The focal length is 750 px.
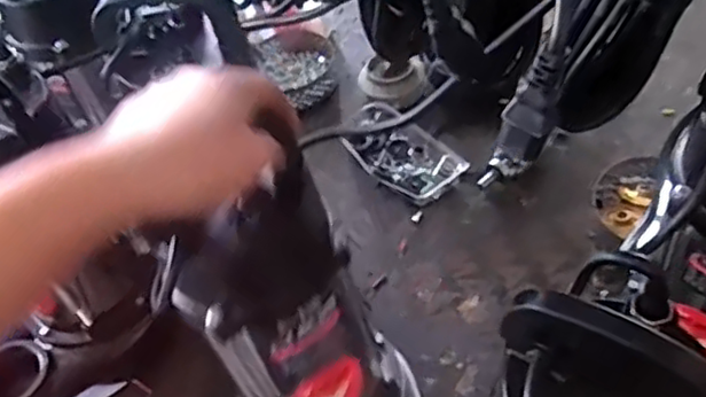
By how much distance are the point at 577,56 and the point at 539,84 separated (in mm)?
138

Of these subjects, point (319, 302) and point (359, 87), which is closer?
point (319, 302)

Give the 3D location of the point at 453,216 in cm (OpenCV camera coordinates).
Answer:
(12.0, 2.1, 89.4)

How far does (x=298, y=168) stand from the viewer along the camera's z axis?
506mm

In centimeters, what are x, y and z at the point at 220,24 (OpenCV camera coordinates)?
(-10.7, -14.0, 60.3)

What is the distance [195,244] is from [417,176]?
1.608 ft

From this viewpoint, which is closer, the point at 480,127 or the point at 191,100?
the point at 191,100

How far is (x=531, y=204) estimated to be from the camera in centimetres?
92.9

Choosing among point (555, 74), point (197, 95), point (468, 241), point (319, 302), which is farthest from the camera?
point (468, 241)

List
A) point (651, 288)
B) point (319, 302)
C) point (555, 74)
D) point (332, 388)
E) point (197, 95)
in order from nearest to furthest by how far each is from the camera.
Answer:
point (555, 74)
point (651, 288)
point (197, 95)
point (319, 302)
point (332, 388)

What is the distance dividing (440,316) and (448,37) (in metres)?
0.445

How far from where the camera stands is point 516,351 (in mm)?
401

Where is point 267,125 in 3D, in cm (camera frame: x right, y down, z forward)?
(-5.4, -4.6, 47.3)

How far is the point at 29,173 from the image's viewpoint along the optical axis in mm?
374

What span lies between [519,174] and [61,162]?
25.86 inches

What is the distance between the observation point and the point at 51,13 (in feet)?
2.346

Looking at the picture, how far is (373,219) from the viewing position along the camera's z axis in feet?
2.957

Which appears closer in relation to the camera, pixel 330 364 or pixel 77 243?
pixel 77 243

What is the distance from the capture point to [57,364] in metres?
0.715

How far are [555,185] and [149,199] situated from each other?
2.116 feet

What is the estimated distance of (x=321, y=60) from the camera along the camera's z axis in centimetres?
108.6

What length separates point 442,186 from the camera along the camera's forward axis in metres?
0.903

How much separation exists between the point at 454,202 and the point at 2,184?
614 millimetres
